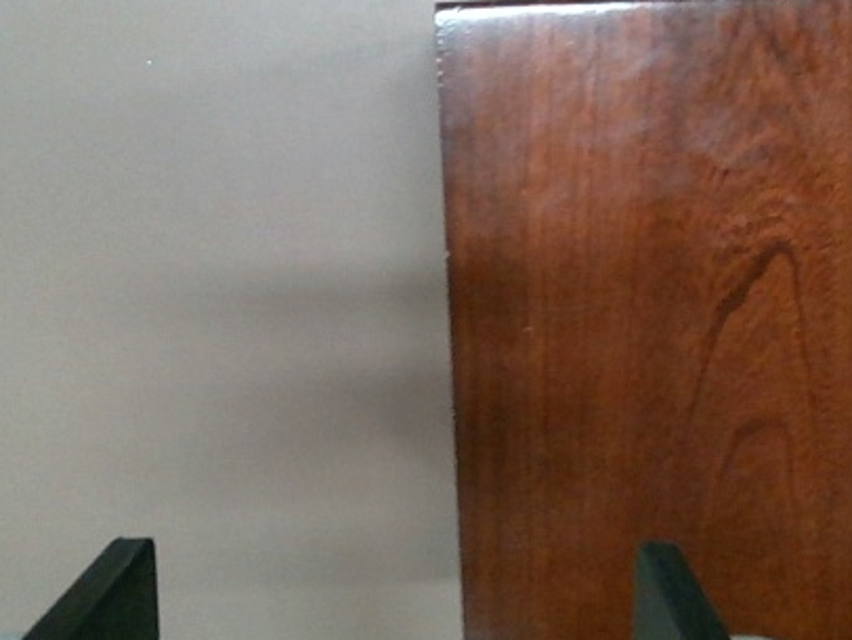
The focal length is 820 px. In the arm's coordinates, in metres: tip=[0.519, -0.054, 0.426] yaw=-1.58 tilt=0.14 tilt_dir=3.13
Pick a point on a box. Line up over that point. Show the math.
Box: pixel (718, 330)
Spot straight below the gripper: (434, 204)
Error right in the picture ≈ 0.139 m
Error up in the picture ≈ -0.028 m
Picture right, in the arm's axes = (cos(yaw), sin(yaw)) = (cos(-1.58), sin(-1.58)) = (-0.009, -1.000)
Picture up, in the arm's axes = (-sin(yaw), cos(yaw)) = (1.000, -0.009)
Move = error right × picture right + error up × picture up = 0.139 × (-0.009, -1.000) + (-0.028) × (1.000, -0.009) = (-0.029, -0.139) m
Target = tip + move = (0.519, -0.054) + (-0.029, -0.139) = (0.490, -0.193) m
Distance to move = √((-0.029)² + (-0.139)²) = 0.142 m
Lined up before the move (within 0.02 m)? 0.142 ≥ 0.02, so no
